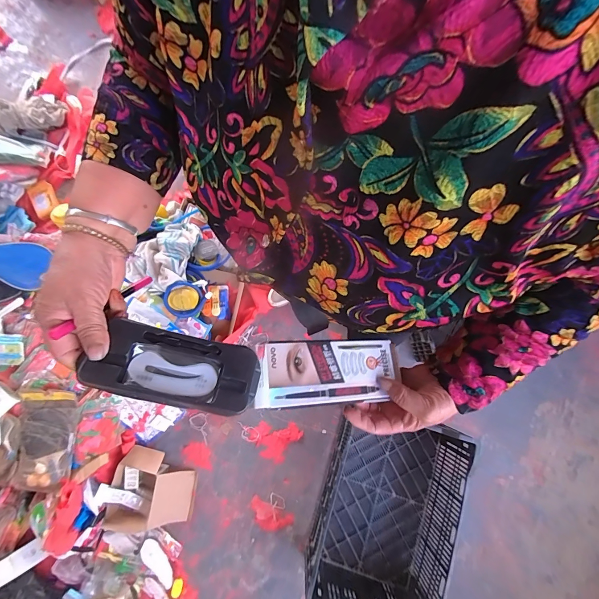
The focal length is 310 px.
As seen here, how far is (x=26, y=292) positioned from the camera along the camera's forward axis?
1.134 meters

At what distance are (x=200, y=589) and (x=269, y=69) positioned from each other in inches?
61.37

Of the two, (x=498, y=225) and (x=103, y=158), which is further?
(x=103, y=158)

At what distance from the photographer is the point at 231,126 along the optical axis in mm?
204

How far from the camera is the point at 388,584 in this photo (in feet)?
3.584

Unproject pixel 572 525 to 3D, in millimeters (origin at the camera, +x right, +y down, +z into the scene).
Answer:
(1022, 845, 1163)

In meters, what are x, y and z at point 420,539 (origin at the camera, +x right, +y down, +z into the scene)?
(0.435, 0.864, 1.121)

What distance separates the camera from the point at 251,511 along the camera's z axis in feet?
3.836

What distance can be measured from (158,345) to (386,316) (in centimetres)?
22.0

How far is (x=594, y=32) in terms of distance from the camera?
0.352ft

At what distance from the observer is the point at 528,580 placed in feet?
3.647

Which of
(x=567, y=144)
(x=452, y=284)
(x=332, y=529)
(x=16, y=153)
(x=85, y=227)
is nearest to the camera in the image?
(x=567, y=144)

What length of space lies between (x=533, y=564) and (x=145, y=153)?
1705 millimetres

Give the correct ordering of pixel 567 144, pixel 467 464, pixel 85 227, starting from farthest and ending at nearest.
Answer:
pixel 467 464, pixel 85 227, pixel 567 144

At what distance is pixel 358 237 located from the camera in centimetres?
20.6

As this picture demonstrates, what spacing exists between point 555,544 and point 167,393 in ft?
5.203

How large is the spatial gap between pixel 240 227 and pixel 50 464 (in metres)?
1.280

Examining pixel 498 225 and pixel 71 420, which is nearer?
pixel 498 225

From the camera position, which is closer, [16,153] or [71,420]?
[71,420]

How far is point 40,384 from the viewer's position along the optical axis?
3.567ft

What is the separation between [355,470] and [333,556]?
0.299 meters

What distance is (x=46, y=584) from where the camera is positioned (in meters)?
1.097

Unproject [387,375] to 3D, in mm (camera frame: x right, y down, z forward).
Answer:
(108, 94, 381)
